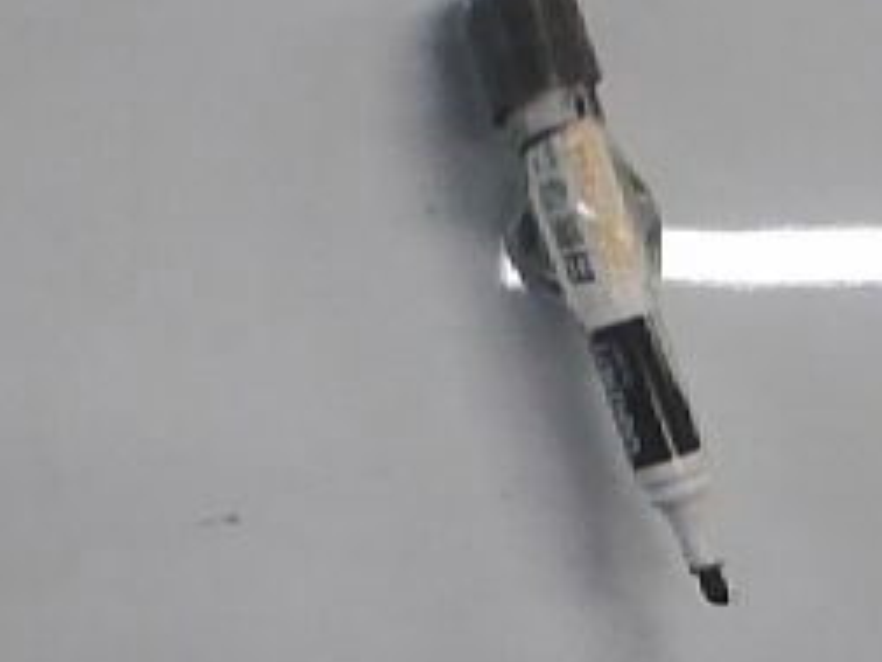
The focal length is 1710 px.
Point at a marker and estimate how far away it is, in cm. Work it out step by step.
Position in the image: (582, 236)
Endpoints: (542, 286), (658, 247)
Size in pixels = sqrt((658 - 542)^2 + (286 - 247)^2) = 122 px
True size ≈ 2.5 cm
Depth = focal length * true size / size in pixels = 1710 * 2.5 / 122 = 35.0 cm
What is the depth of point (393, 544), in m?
0.355
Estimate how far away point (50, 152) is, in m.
0.351
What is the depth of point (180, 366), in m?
0.353
